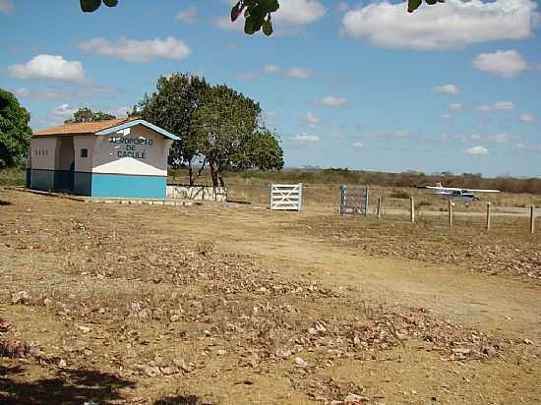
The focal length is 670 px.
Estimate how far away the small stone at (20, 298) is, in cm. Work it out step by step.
Edges: (11, 297), (31, 298)
True size ≈ 25.5 cm
Apparent size = √((31 − 11)² + (298 − 297)²) = 20 px
Depth = focal length × true size ÷ apparent size = 670 × 25.5 ÷ 20 = 854.2 cm
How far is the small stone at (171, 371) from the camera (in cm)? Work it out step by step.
Edges: (161, 370), (179, 370)
True size ≈ 16.9 cm
Apparent size = 179 − 161 = 18 px
Depth = focal length × true size ÷ apparent size = 670 × 16.9 ÷ 18 = 629.1 cm
